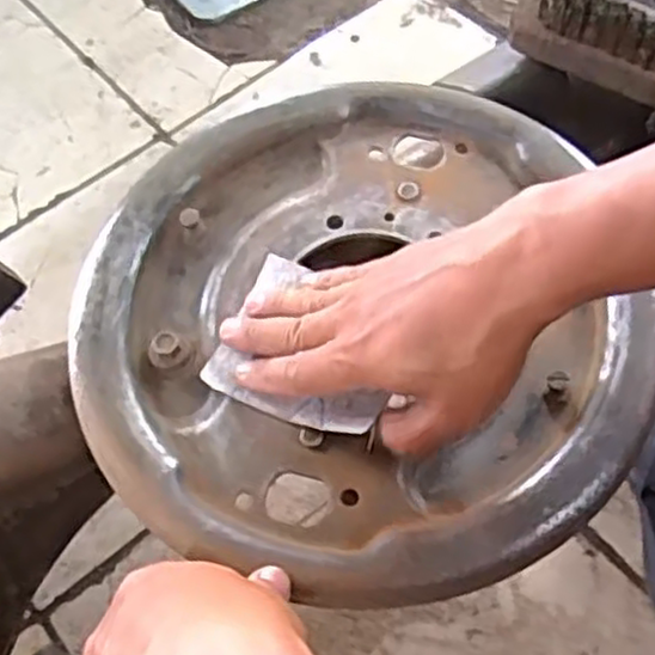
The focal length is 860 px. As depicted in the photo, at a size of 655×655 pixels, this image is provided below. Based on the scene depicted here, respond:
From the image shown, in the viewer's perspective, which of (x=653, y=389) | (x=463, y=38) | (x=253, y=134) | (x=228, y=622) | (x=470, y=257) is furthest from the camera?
(x=463, y=38)

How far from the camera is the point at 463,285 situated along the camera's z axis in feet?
1.12

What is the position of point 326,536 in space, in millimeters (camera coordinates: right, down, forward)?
(0, 97, 395)

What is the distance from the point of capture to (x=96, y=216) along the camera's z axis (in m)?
0.96

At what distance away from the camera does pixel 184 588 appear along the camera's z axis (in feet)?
0.96

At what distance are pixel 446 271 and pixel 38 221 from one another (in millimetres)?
719

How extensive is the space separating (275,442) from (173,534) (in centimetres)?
6.5

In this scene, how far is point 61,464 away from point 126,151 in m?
0.62

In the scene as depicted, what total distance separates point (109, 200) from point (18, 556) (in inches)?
22.69

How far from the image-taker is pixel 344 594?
0.37 metres

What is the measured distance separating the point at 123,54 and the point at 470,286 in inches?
34.43

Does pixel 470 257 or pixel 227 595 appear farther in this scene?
pixel 470 257

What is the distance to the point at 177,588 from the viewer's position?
294mm

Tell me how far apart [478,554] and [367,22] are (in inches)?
33.49

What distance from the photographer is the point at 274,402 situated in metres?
0.43

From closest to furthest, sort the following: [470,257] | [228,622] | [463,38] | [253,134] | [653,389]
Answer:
[228,622], [470,257], [653,389], [253,134], [463,38]

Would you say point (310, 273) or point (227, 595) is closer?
point (227, 595)

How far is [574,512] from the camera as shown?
0.38m

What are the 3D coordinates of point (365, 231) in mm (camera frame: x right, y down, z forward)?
(21, -53, 475)

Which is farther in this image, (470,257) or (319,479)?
(319,479)

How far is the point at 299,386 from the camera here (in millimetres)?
400

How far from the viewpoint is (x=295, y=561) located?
1.249 ft

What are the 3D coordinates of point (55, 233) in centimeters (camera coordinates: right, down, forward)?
(-29.7, -10.2, 94.8)
